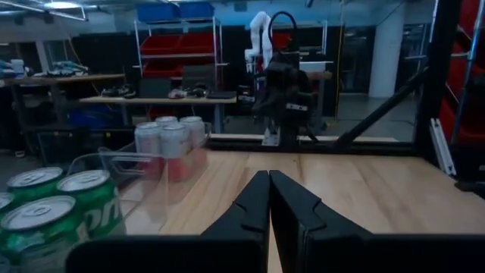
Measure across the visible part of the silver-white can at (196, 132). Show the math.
True span ≈ 7.3 cm
Edges: (189, 117), (202, 143)
Span in pixels = √((202 - 189)² + (143 - 117)²) = 29 px
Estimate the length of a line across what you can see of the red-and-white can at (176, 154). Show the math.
True span ≈ 12.6 cm
Edges: (173, 124), (179, 180)
Span in pixels = √((179 - 173)² + (180 - 124)²) = 56 px
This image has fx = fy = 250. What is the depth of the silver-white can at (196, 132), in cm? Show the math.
Depth = focal length × true span / span in pixels = 250 × 7.3 / 29 = 62.9 cm
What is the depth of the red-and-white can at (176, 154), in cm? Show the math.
Depth = focal length × true span / span in pixels = 250 × 12.6 / 56 = 56.2 cm
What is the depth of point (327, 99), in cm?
411.5
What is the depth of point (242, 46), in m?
3.50
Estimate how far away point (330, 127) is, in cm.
361.4
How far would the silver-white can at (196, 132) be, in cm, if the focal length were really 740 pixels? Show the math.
Depth = focal length × true span / span in pixels = 740 × 7.3 / 29 = 186.3 cm
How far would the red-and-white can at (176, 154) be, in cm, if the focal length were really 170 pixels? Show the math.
Depth = focal length × true span / span in pixels = 170 × 12.6 / 56 = 38.2 cm
